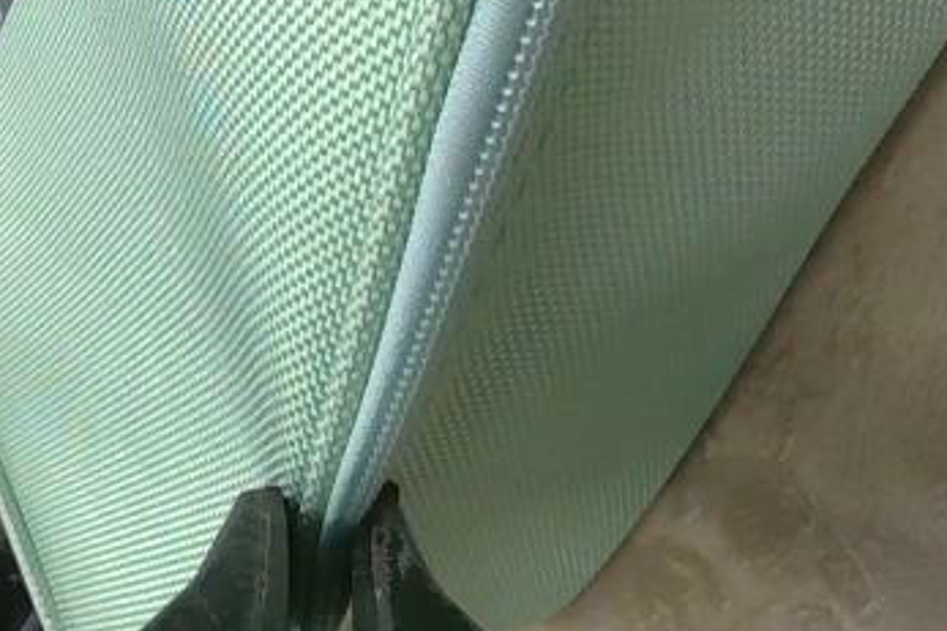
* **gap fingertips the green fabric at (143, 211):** 5.1 cm
